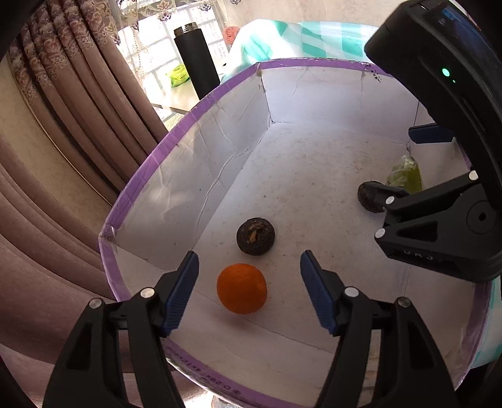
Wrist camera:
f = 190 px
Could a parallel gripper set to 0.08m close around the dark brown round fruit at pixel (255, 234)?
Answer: Yes.
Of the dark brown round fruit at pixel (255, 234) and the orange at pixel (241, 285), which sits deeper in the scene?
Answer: dark brown round fruit
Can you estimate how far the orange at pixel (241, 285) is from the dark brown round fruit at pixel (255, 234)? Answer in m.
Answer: 0.057
